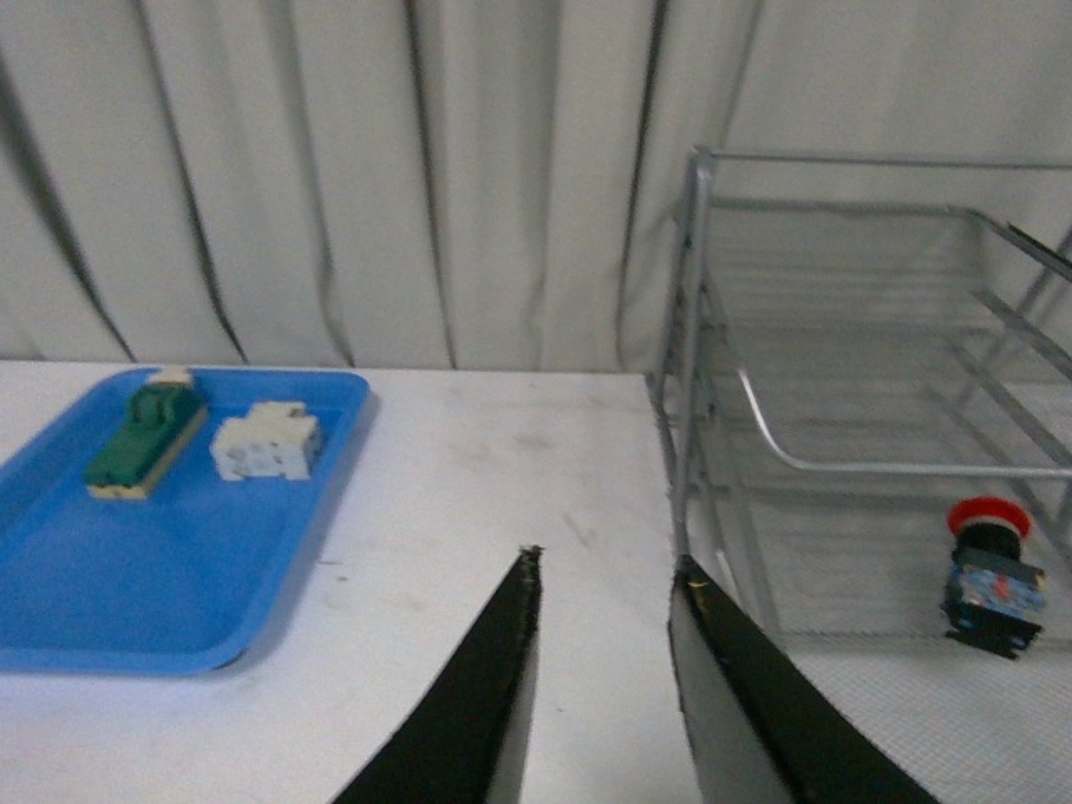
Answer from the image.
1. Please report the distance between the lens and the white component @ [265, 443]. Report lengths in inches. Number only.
21.6
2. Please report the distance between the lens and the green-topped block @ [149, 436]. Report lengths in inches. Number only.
22.4
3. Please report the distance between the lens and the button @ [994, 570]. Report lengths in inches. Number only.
12.9
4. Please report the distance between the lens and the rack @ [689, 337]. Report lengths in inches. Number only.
18.1
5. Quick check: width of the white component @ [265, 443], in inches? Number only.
3.4
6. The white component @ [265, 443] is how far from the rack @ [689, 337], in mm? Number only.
348
